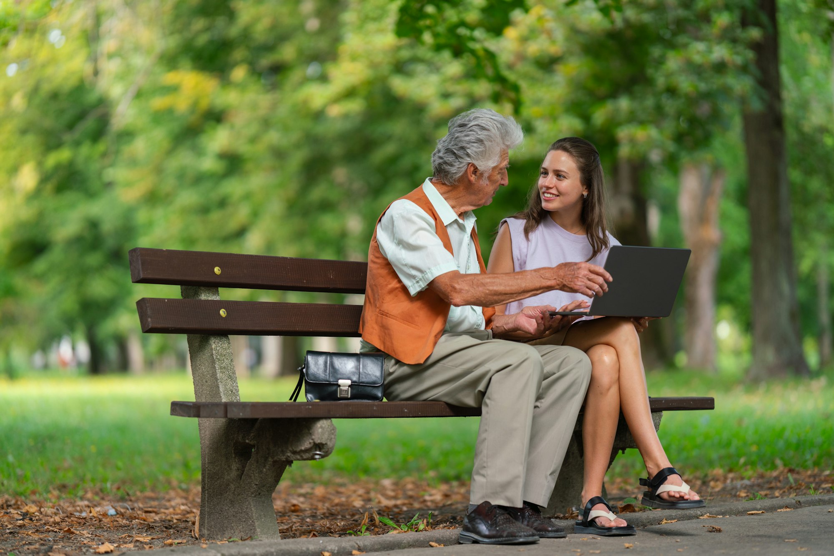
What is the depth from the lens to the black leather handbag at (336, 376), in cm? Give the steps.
Edges: (299, 376), (383, 376)
Physical size across the line of sight ≈ 32.1 cm
Size in the image = 383 − 299 = 84 px
Focal length ≈ 940 px
Depth = focal length × physical size ÷ size in the image = 940 × 32.1 ÷ 84 = 359.2 cm
